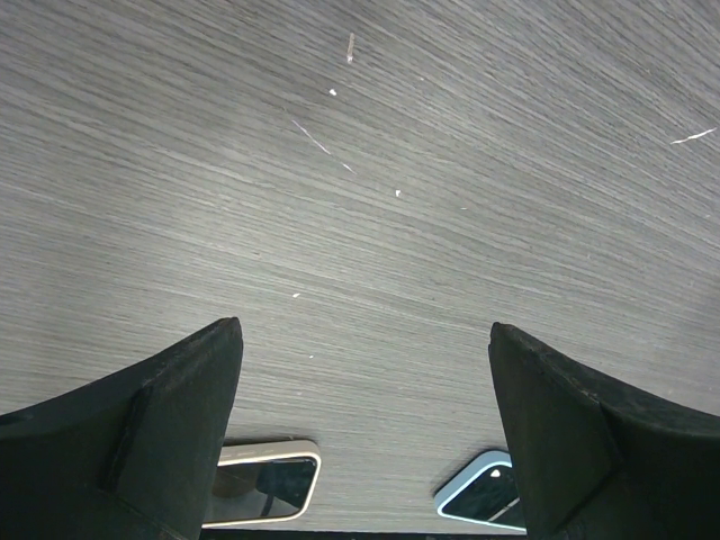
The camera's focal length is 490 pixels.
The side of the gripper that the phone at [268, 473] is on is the left.
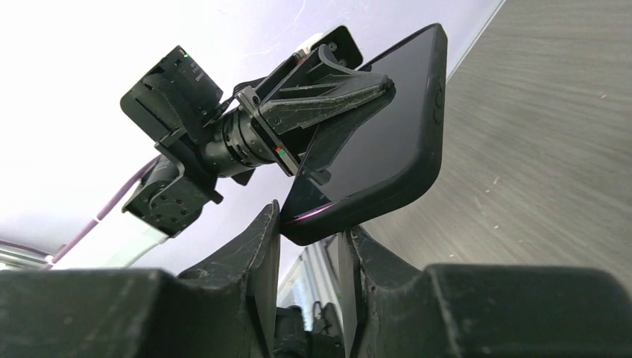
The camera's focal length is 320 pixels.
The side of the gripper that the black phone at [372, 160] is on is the right.
